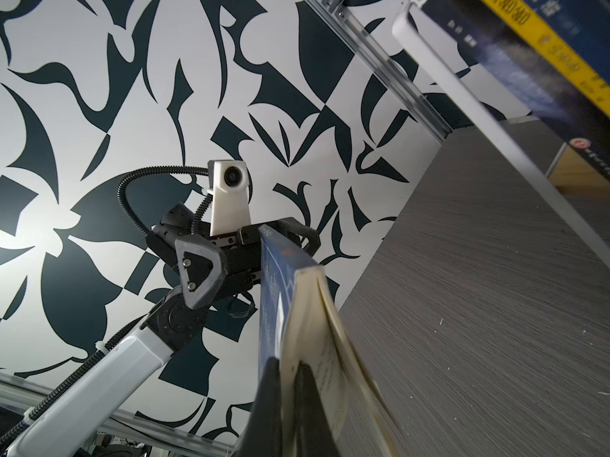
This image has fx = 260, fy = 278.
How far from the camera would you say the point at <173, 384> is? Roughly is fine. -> It's roughly 0.64 m from the lens.
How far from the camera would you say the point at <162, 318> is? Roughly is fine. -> It's roughly 0.32 m from the lens.
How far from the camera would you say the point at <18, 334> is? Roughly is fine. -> It's roughly 0.52 m from the lens.
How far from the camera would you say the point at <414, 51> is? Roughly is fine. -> It's roughly 0.15 m from the lens.
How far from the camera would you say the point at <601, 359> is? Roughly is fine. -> It's roughly 0.27 m from the lens.
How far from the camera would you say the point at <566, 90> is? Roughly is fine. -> It's roughly 0.13 m from the lens.
